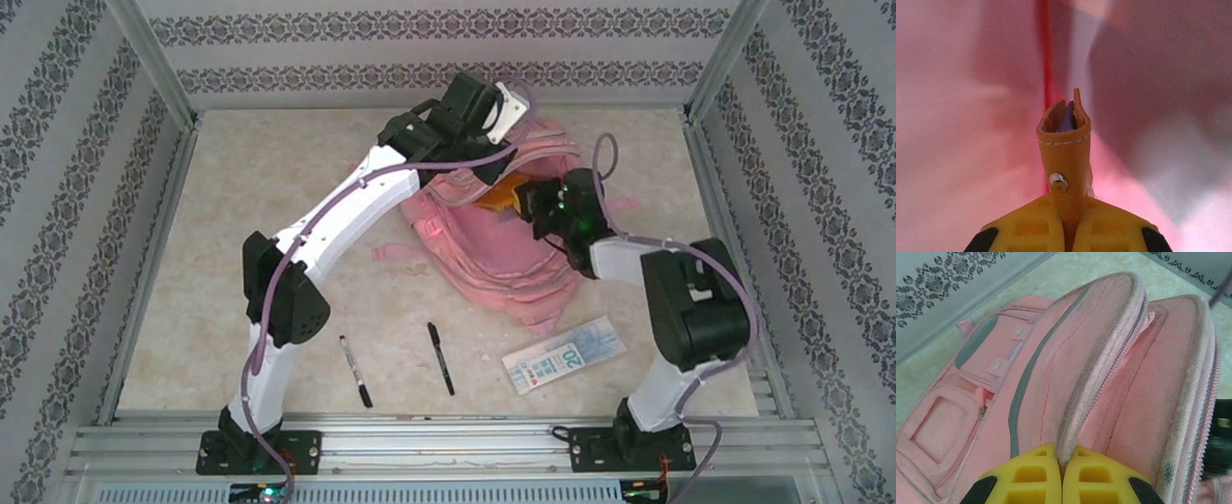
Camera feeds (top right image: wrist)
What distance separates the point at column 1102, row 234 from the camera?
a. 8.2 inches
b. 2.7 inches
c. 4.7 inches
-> b
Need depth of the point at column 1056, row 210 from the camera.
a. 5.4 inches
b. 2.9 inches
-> b
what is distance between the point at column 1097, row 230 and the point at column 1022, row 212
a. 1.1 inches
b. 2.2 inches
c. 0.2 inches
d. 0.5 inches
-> a
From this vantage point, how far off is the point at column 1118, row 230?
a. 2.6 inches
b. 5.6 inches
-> a
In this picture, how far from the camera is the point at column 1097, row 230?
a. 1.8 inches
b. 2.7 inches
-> b
